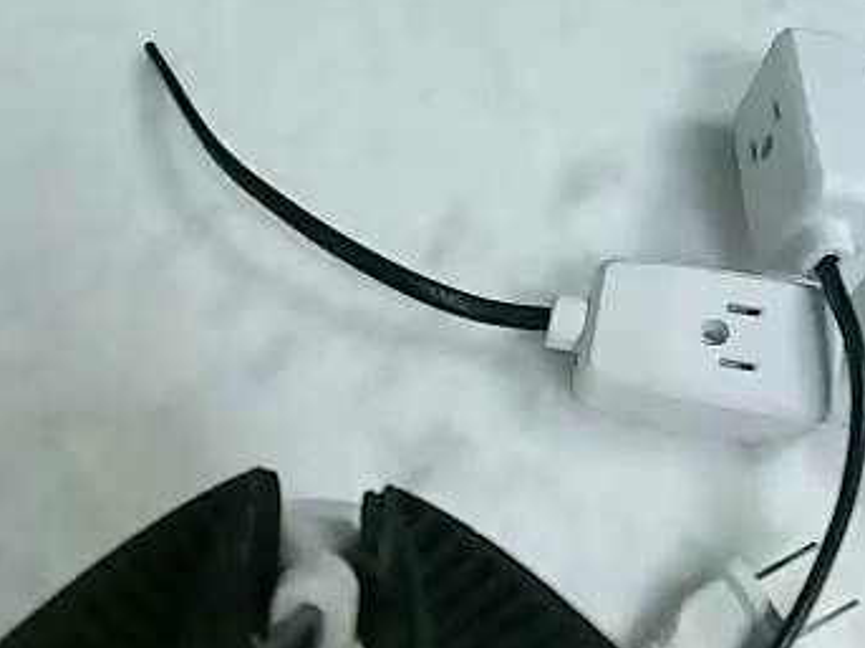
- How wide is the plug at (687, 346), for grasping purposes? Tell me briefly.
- Measured across, the plug at (687, 346) comes to 0.033 m.
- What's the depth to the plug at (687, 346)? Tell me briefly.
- The range from the camera to the plug at (687, 346) is 0.225 m.
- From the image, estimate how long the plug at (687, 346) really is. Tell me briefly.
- The actual length of the plug at (687, 346) is close to 0.053 m.
